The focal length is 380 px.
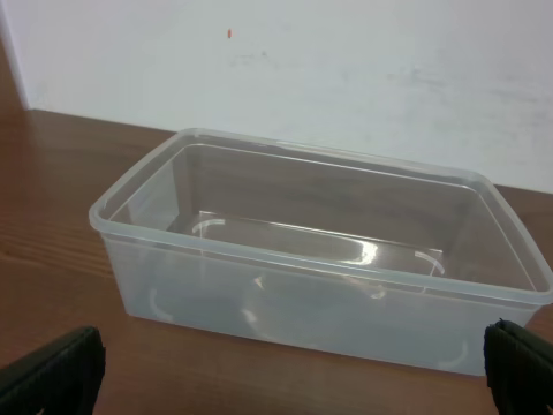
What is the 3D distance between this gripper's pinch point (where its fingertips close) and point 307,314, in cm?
17.7

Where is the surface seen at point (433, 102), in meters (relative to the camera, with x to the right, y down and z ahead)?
(0.231, -0.155, 0.531)

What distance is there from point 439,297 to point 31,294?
32.1cm

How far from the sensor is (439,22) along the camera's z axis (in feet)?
1.569

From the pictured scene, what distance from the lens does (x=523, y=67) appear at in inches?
19.07

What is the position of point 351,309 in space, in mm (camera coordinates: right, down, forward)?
(52, 70, 254)

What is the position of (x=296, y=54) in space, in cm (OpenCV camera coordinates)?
(3.0, -21.9, 53.6)

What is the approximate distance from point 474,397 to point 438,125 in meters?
0.399

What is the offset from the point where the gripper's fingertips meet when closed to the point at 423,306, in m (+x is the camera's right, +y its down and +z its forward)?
(0.090, 0.031, 0.145)

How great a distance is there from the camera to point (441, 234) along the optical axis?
0.400 metres

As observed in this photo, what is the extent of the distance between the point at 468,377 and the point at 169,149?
0.321m

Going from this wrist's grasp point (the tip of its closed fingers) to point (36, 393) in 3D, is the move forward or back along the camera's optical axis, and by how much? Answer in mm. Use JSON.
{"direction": "back", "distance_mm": 19}

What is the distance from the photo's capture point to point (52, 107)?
66.3cm

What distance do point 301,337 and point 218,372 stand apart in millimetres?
65

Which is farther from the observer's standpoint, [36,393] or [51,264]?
[51,264]

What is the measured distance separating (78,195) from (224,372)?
29.9 centimetres

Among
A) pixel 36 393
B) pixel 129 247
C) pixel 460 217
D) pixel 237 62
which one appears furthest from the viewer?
pixel 237 62

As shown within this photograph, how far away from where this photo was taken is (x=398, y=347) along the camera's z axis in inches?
10.77

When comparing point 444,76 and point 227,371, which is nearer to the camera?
point 227,371

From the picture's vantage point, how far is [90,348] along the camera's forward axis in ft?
0.306

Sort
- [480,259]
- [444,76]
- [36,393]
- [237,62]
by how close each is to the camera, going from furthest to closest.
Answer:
[237,62] → [444,76] → [480,259] → [36,393]

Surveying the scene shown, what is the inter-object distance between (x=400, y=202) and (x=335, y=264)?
19.1 centimetres

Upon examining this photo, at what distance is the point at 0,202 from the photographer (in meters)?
0.435

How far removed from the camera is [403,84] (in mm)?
527

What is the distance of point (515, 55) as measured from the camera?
0.479 meters

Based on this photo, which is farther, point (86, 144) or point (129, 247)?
point (86, 144)

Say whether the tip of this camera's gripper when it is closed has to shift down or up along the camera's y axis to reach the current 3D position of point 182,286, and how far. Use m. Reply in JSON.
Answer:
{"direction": "down", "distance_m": 0.022}
